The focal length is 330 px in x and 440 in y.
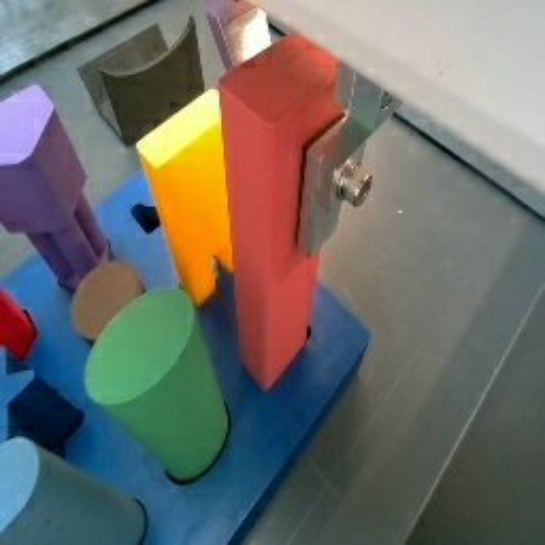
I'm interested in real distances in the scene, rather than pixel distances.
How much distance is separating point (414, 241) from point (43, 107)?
1.018ft

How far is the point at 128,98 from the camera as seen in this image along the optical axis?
14.89 inches

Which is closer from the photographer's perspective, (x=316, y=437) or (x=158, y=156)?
(x=158, y=156)

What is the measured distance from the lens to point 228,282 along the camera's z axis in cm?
25.1

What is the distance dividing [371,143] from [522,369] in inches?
9.23

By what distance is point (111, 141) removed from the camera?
0.41m

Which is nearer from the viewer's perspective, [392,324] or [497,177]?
[392,324]

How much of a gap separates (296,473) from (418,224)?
0.22m

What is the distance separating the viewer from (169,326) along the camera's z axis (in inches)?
4.94

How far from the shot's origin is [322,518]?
22.8 cm

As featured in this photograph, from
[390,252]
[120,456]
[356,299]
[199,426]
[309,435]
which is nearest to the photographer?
[199,426]

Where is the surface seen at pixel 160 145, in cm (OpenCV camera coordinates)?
(-5.5, -5.0, 17.2)

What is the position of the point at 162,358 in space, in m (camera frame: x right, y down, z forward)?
(-0.037, 0.023, 0.120)

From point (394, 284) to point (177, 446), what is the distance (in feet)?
0.75

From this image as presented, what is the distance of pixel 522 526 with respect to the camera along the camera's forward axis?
15.9 cm

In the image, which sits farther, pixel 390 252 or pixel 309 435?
pixel 390 252

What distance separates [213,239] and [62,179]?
0.10 metres

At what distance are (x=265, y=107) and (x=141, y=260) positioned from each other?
0.19 m

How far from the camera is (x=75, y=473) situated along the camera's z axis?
0.13 meters

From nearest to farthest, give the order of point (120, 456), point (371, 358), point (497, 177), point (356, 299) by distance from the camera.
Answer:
point (120, 456) → point (371, 358) → point (356, 299) → point (497, 177)

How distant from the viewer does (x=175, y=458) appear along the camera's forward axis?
164 millimetres

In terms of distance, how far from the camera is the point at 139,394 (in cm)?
11.4

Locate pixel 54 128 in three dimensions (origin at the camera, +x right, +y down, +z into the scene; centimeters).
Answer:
(-12.4, -6.4, 19.3)
